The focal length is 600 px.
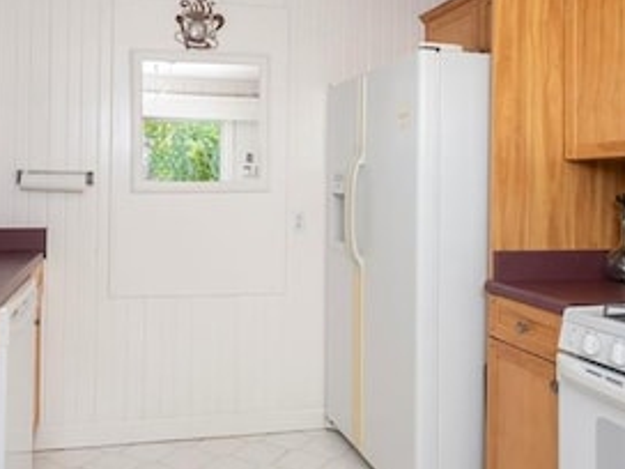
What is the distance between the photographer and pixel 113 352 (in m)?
2.87

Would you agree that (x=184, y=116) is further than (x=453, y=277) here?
Yes

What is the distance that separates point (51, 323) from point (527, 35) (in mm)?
2372

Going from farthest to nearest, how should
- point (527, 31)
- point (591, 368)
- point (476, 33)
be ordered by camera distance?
point (476, 33)
point (527, 31)
point (591, 368)

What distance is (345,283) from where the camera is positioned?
2.89 meters

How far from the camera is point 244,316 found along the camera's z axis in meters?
3.07

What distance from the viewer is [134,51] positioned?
277 cm

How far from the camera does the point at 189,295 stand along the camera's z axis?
2.98 metres

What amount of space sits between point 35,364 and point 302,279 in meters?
1.33

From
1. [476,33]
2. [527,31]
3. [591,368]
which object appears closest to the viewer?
[591,368]

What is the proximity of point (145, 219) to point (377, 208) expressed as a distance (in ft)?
3.73

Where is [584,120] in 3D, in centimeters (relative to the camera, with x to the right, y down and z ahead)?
(95, -41, 223)

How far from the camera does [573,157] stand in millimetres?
2288

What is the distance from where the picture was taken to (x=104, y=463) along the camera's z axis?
269 centimetres

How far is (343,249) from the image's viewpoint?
9.59 feet

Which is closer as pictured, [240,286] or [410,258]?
[410,258]

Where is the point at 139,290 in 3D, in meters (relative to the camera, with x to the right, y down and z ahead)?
(-0.86, 0.27, 2.89)

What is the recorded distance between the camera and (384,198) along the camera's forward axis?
2.44 metres

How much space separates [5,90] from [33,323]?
110 cm

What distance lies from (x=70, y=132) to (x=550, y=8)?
209cm

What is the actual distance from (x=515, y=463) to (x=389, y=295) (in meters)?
0.70

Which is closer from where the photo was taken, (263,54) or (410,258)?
(410,258)

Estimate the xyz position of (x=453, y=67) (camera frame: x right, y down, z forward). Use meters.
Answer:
(0.50, -0.61, 2.20)
